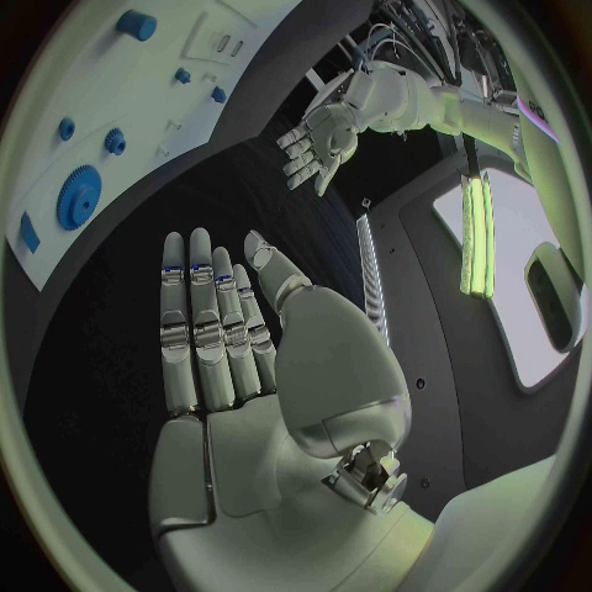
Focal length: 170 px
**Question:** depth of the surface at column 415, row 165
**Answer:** 73.5 in

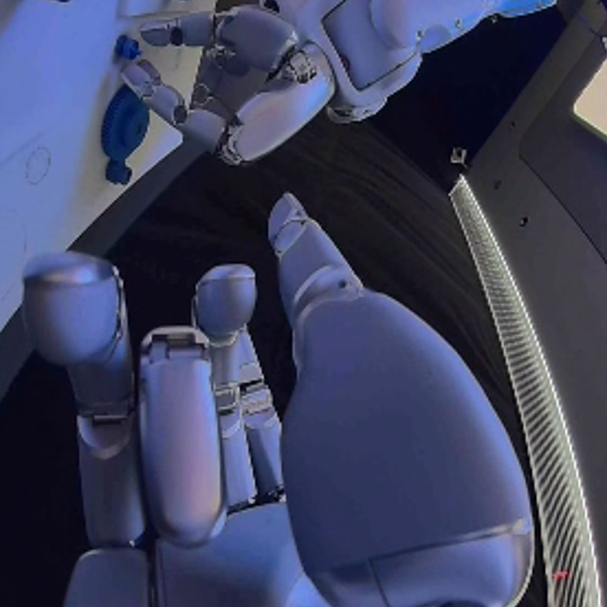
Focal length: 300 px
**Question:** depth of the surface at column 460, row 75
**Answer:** 83.2 in

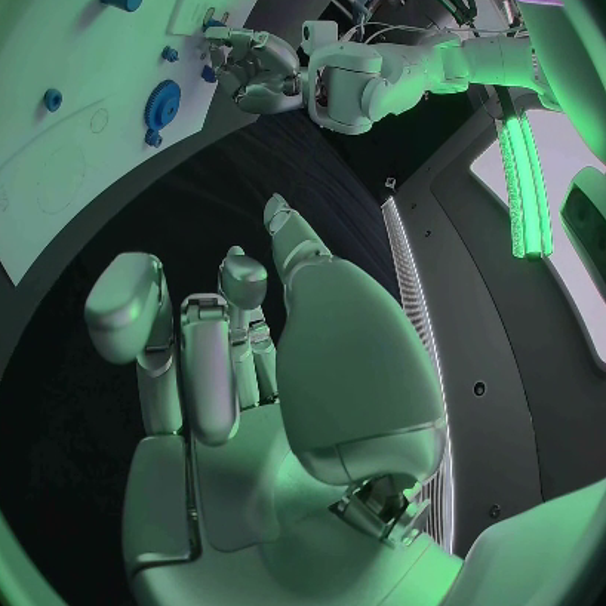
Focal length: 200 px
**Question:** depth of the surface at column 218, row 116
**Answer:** 14.0 in

